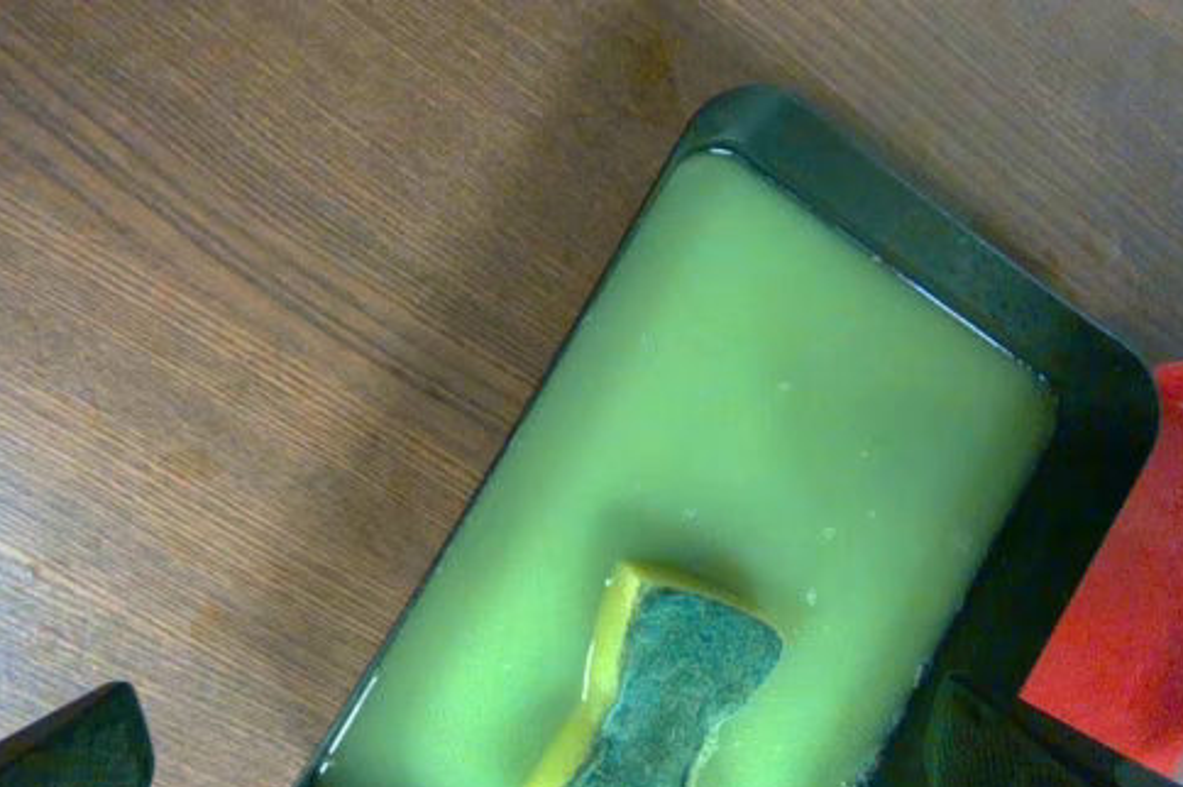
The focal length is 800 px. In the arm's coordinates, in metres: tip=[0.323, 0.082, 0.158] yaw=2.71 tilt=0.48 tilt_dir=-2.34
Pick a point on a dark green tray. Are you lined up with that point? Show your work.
Dark green tray: pixel (756, 123)
Where the gripper would land: (457, 542)
Offset right in the picture ≈ 0.090 m
Offset up in the picture ≈ 0.132 m
Picture right, in the arm's axes = (cos(yaw), sin(yaw)) = (cos(2.71), sin(2.71)) = (-0.908, 0.418)
Picture up, in the arm's axes = (-sin(yaw), cos(yaw)) = (-0.418, -0.908)
Move = offset right × picture right + offset up × picture up = 0.090 × (-0.908, 0.418) + 0.132 × (-0.418, -0.908) = (-0.137, -0.082) m
Goal = tip + move = (0.323, 0.082) + (-0.137, -0.082) = (0.186, 0.000) m
Length of the move = √((-0.137)² + (-0.082)²) = 0.160 m
Lined up (within 0.02 m)? 0.160 ≥ 0.02, so no
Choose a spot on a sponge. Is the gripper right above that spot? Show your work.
Sponge: pixel (685, 651)
Where the gripper would land: (457, 542)
Offset right in the picture ≈ 0.070 m
Offset up in the picture ≈ -0.032 m
Picture right, in the arm's axes = (cos(yaw), sin(yaw)) = (cos(2.71), sin(2.71)) = (-0.908, 0.418)
Picture up, in the arm's axes = (-sin(yaw), cos(yaw)) = (-0.418, -0.908)
Move = offset right × picture right + offset up × picture up = 0.070 × (-0.908, 0.418) + (-0.032) × (-0.418, -0.908) = (-0.050, 0.058) m
Goal = tip + move = (0.323, 0.082) + (-0.050, 0.058) = (0.273, 0.140) m
Length of the move = √((-0.050)² + 0.058²) = 0.077 m
Lined up (within 0.02 m)? 0.077 ≥ 0.02, so no
